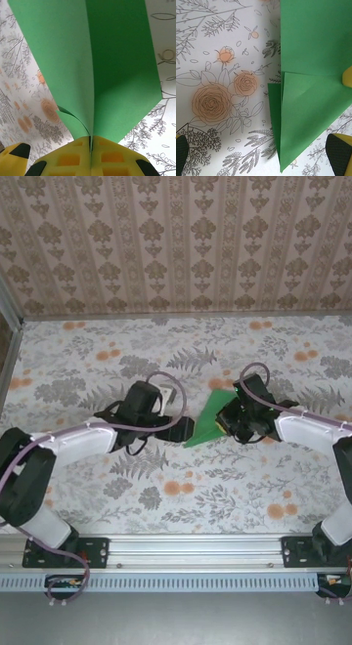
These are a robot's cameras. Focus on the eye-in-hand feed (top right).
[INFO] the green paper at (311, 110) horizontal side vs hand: right
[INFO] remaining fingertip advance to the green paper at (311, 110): 51 mm
